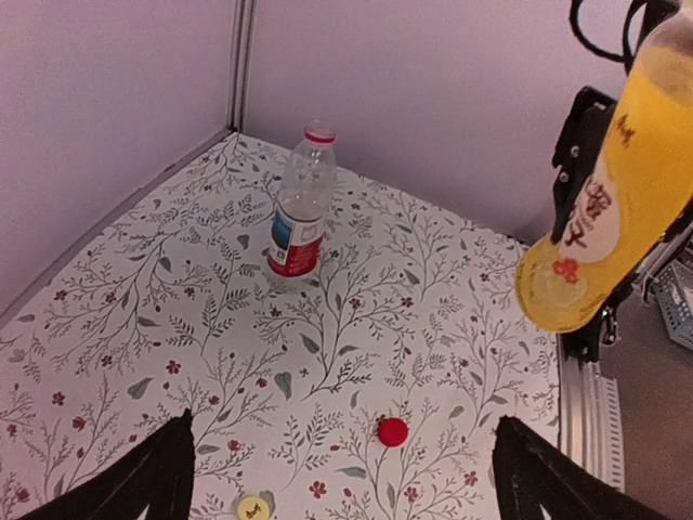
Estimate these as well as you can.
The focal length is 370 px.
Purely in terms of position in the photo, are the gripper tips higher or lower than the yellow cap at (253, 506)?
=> Higher.
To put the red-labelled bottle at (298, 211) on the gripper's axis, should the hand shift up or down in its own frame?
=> down
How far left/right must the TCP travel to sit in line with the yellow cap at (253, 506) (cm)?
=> left 8.2
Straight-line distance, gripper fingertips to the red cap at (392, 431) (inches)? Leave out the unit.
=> 11.9
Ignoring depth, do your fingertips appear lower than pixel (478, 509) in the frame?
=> No.
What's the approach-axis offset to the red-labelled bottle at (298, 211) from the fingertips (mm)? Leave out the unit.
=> 303
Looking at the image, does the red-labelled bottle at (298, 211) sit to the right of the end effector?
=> No.
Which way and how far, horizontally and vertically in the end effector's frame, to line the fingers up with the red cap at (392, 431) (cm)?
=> right 5.1, then down 23.5
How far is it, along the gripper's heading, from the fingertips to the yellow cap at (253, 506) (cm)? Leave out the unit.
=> 8.9
